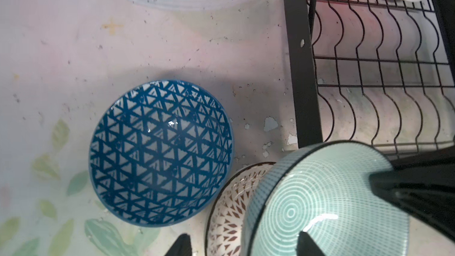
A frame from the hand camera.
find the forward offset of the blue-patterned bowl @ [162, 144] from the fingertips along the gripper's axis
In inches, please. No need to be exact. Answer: 5 in.
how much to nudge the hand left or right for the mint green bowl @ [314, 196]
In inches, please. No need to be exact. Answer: Right: 2 in.
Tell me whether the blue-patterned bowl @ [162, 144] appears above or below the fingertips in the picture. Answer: Above.
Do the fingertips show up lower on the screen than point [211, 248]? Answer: No.
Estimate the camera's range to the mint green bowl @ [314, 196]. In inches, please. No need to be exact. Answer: 6 in.
